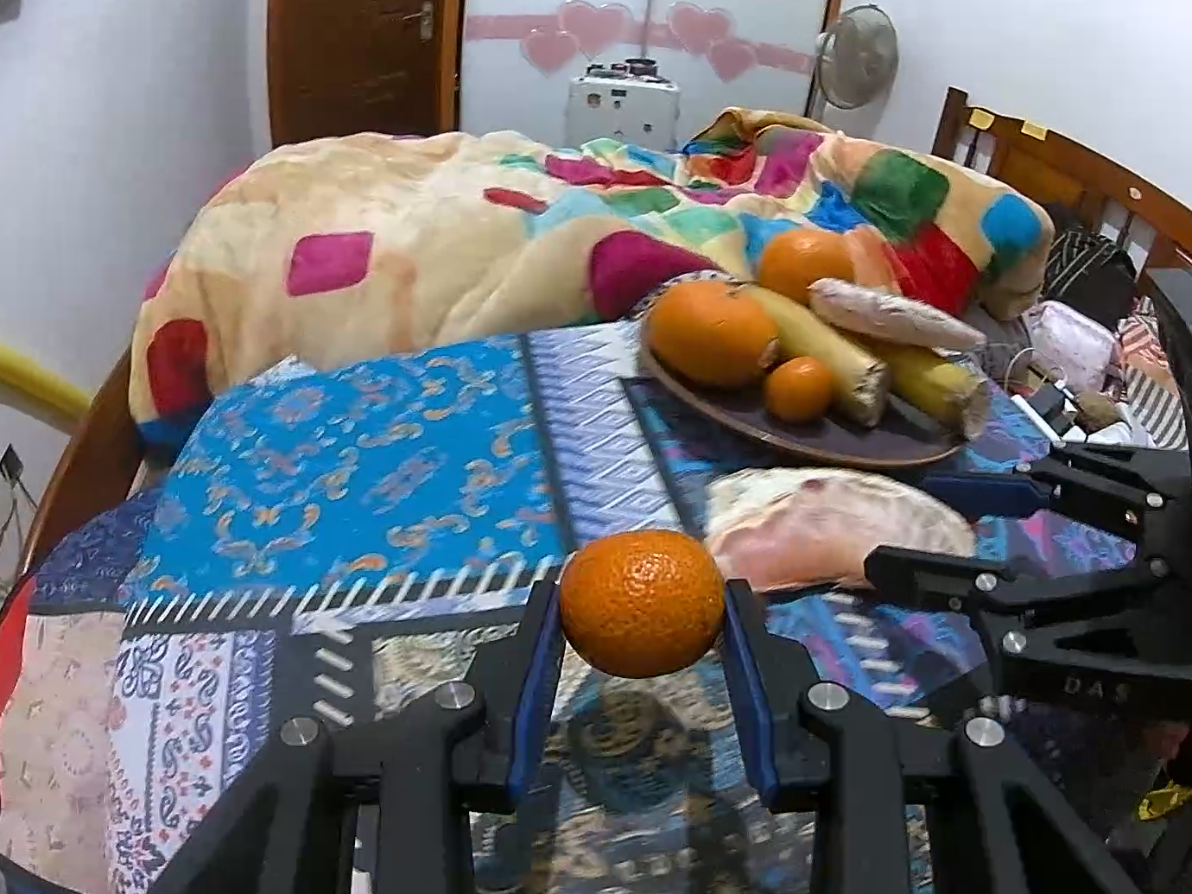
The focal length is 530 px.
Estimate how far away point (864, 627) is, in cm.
17.6
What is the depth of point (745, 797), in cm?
12.9
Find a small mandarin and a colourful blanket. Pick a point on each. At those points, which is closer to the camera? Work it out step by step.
Small mandarin: at (643, 604), depth ≈ 10.2 cm
Colourful blanket: at (485, 251), depth ≈ 47.7 cm
Depths: 10.2 < 47.7
Closer: small mandarin
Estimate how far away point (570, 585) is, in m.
0.11
